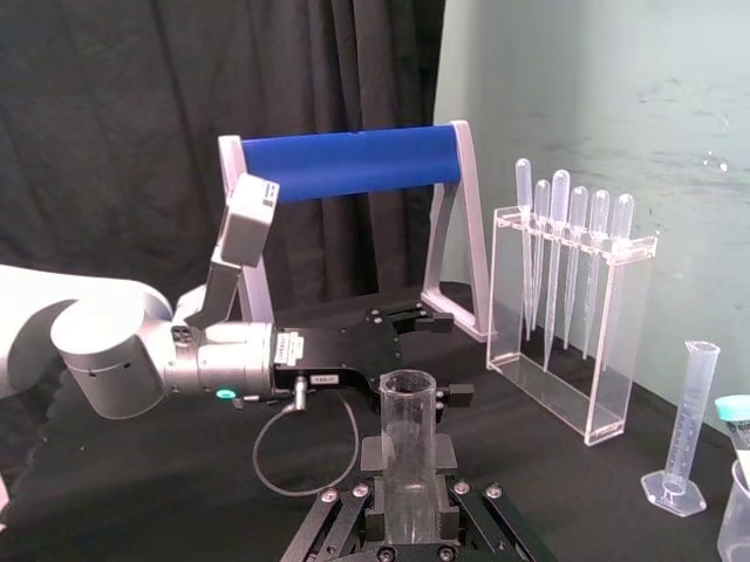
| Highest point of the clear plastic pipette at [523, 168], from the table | 23.7 cm |
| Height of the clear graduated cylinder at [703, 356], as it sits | 13.2 cm |
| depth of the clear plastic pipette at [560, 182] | 41.8 cm |
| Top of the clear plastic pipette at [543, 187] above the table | 21.9 cm |
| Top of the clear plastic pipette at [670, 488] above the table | 13.1 cm |
